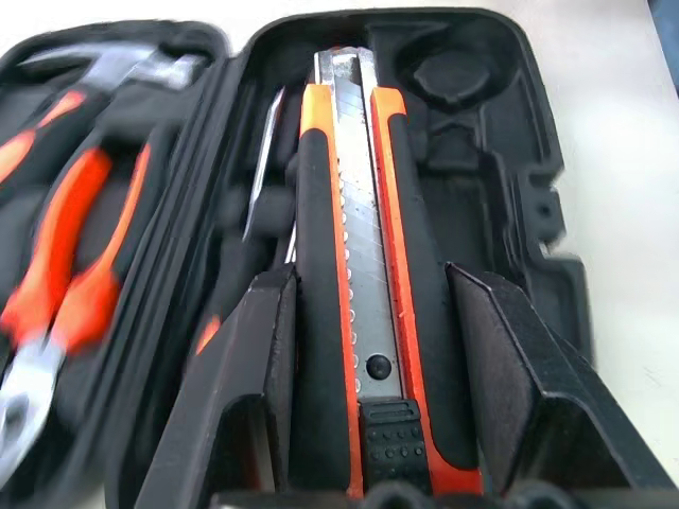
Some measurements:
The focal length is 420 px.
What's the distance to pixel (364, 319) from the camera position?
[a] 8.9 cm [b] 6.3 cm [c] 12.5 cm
[a]
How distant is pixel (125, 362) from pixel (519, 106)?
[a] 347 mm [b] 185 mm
[b]
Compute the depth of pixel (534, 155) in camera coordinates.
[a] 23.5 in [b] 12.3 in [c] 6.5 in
[c]
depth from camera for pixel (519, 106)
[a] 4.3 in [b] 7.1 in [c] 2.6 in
[b]
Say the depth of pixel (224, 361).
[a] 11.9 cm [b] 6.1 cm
[b]
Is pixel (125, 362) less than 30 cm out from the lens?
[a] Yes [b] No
[a]
